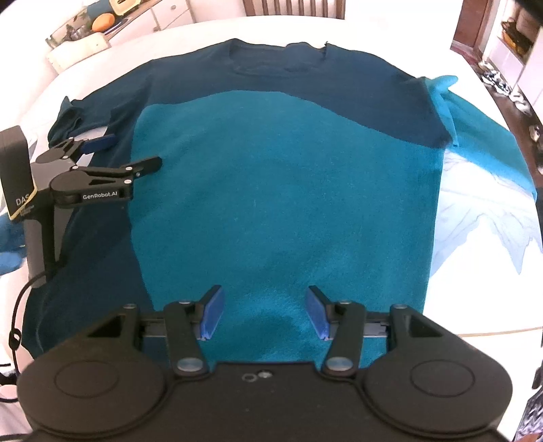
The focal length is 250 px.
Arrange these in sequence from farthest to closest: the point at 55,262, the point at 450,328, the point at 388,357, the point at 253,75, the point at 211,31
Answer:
the point at 211,31 > the point at 253,75 > the point at 55,262 > the point at 450,328 > the point at 388,357

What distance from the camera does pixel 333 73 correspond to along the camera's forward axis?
0.941 ft

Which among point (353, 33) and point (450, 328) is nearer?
point (450, 328)

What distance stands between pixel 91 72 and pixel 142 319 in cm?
72.2

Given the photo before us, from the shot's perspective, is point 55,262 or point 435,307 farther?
point 55,262

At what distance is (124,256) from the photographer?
0.22 m

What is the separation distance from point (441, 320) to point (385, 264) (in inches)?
3.00

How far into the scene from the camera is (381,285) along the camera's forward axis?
0.19 m

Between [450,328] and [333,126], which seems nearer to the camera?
[450,328]

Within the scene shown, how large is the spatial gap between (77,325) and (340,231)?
0.28 m

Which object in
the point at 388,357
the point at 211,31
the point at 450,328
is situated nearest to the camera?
the point at 388,357

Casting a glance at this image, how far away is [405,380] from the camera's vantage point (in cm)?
4.7

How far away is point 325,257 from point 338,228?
0.092ft

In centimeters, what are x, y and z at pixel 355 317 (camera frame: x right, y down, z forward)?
(3.1, 3.0, 8.4)

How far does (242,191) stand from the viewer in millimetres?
233

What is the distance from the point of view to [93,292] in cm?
21.2

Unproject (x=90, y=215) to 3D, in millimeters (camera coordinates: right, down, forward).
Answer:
(-213, -22, 244)

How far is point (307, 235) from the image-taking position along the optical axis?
8.35 inches

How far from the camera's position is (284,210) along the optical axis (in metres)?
0.22

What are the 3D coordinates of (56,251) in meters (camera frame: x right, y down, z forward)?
(-0.250, 0.019, 0.219)

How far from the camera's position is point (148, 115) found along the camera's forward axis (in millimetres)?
280

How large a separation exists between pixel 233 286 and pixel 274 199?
8.4 cm
